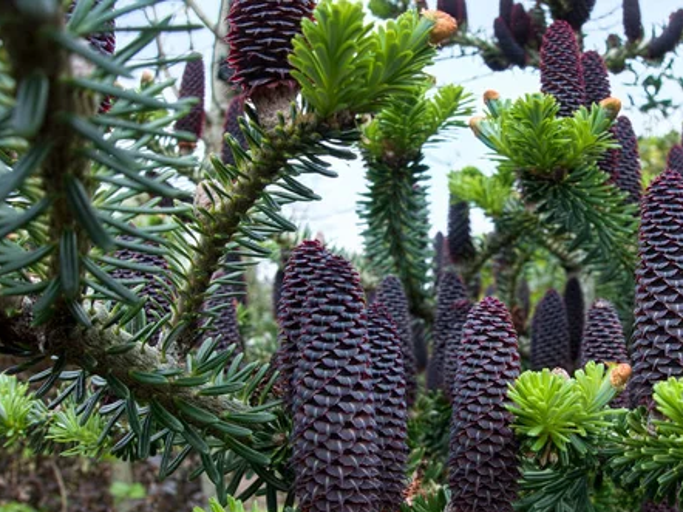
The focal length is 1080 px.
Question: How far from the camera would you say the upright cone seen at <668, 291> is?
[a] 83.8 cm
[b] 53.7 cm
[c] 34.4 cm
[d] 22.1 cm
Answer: b

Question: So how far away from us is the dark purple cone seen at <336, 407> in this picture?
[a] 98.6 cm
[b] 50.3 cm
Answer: b

